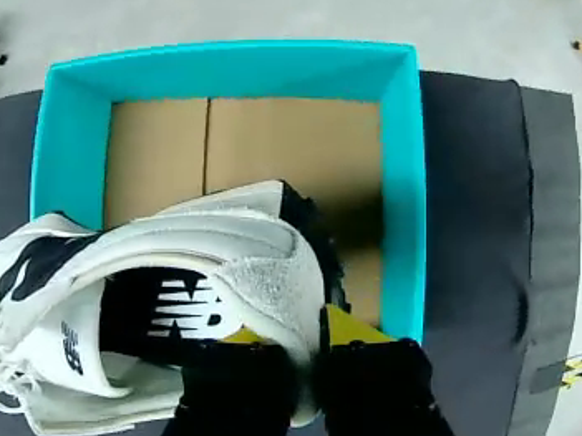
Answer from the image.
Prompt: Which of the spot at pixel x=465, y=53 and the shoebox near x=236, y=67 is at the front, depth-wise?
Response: shoebox near x=236, y=67

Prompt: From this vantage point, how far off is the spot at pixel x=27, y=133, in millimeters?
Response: 427

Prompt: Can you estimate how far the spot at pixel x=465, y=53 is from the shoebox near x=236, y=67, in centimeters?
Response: 121.4

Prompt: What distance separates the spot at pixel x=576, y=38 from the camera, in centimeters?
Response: 108.9

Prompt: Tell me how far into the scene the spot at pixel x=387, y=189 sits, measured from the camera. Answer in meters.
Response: 0.376

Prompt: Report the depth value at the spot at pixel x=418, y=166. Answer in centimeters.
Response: 26.3

